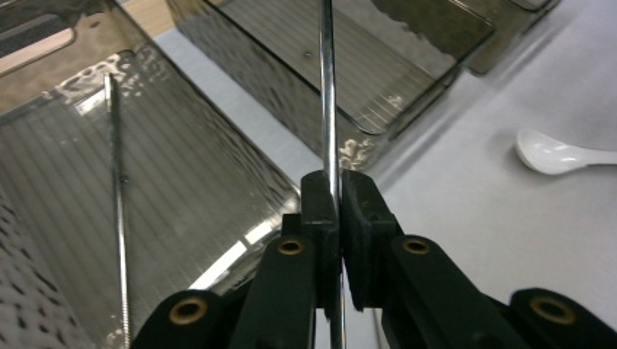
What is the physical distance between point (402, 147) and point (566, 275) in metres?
0.157

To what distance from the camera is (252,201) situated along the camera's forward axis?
249 millimetres

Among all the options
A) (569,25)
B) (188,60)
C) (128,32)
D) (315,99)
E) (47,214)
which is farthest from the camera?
(569,25)

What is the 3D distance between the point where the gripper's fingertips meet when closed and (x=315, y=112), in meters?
0.123

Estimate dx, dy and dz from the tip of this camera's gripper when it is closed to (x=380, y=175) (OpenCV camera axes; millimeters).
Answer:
(51, -7, 154)

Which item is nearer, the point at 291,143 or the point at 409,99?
the point at 291,143

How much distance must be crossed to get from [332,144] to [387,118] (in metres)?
0.206

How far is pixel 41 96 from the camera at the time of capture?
0.931ft

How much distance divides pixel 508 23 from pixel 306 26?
19.0 centimetres

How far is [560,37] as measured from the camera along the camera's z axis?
35.4 cm

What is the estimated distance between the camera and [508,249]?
245mm

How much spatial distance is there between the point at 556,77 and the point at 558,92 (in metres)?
0.020

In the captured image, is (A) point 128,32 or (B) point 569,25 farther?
(B) point 569,25

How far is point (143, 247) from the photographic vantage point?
9.05 inches

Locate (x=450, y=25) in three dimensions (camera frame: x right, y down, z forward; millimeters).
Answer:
(121, -127, 267)

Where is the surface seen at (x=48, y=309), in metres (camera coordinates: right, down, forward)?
(-0.155, 0.080, 0.187)

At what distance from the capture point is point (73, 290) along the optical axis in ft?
0.707

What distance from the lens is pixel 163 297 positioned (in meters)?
0.216

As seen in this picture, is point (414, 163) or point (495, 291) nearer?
point (495, 291)

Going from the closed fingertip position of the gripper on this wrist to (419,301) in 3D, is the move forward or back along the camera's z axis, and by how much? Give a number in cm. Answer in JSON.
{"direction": "back", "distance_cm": 5.7}

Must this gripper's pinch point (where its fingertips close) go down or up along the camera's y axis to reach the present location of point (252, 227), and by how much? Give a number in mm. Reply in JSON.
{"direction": "down", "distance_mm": 33}

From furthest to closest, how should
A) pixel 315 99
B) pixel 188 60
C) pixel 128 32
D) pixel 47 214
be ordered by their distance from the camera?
pixel 188 60, pixel 128 32, pixel 47 214, pixel 315 99

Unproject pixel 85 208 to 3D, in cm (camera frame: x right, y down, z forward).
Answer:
(-17.2, 2.6, 24.1)

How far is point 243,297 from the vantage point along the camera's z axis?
66mm

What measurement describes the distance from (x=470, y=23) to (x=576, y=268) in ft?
0.684

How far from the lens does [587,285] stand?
9.27 inches

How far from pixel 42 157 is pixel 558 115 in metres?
0.466
